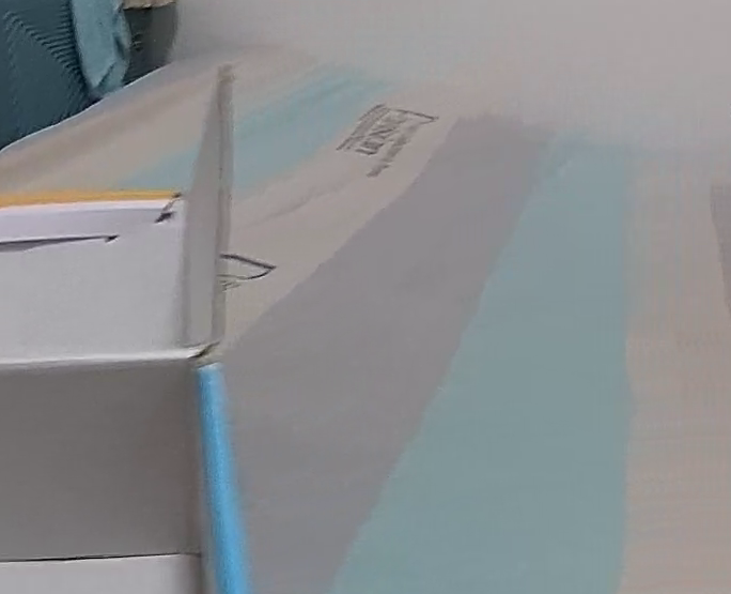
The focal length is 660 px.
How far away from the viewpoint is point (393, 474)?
0.379 metres

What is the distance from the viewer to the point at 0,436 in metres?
0.231

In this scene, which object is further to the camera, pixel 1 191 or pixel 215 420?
pixel 1 191

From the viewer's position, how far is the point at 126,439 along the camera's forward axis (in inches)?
9.79

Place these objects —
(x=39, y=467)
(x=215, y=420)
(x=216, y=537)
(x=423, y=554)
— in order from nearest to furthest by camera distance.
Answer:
1. (x=216, y=537)
2. (x=215, y=420)
3. (x=39, y=467)
4. (x=423, y=554)

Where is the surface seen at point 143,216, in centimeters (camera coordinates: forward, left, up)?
(45.7, 15.7, 6.2)

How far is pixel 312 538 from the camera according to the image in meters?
0.322

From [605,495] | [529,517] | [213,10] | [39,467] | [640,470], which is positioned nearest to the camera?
[39,467]

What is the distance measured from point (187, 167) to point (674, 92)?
2.792 ft

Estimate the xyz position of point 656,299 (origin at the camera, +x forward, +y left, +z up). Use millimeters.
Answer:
(698, -332, 13)

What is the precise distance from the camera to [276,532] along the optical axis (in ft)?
1.051

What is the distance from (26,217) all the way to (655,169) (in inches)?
39.63

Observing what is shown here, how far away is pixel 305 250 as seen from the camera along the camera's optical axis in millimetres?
651

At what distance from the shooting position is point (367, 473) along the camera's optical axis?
374mm

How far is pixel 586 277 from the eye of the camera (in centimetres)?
70.8

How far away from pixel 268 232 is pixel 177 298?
0.230 meters

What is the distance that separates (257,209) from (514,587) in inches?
20.56

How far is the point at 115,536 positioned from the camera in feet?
0.903

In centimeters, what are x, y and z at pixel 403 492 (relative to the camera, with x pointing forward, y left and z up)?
(36.5, -2.4, -11.0)

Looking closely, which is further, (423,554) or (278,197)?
(278,197)

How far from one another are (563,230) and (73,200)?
0.584 metres

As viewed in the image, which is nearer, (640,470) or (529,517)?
(529,517)

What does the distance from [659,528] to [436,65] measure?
98.1 cm
